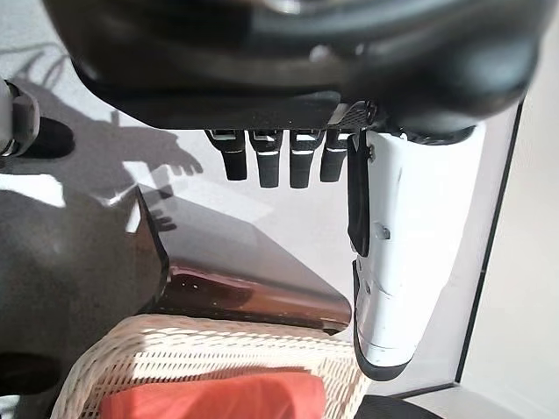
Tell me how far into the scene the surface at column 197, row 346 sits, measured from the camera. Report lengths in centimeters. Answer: 20.4 cm.
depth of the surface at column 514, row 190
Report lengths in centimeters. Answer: 145.8 cm.
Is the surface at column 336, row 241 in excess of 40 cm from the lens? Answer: Yes.
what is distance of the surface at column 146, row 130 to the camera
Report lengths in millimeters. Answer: 563 mm.
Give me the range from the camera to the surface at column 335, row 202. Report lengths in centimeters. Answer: 87.3 cm.
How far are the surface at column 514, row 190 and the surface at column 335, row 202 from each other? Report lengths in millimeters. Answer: 1223 mm.
